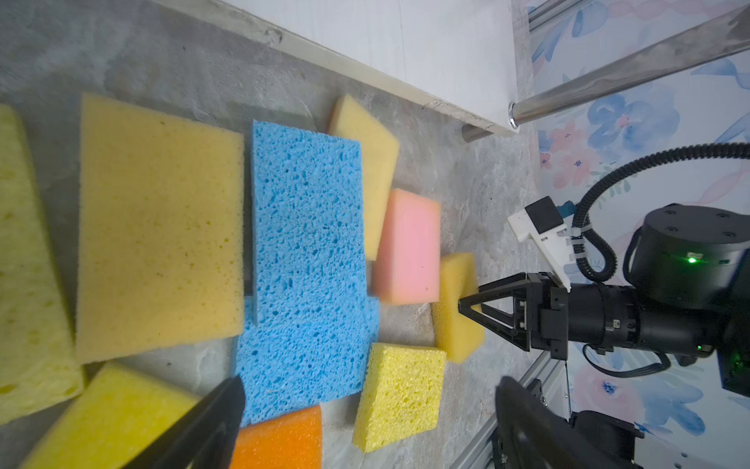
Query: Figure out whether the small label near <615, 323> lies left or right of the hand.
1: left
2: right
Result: 2
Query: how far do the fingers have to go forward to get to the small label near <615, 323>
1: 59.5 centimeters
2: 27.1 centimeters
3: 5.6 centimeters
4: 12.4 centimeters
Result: 4
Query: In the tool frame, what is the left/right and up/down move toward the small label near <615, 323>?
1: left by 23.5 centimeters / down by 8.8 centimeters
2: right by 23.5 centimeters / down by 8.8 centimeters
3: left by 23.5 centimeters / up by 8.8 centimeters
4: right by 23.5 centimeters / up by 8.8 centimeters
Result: 2
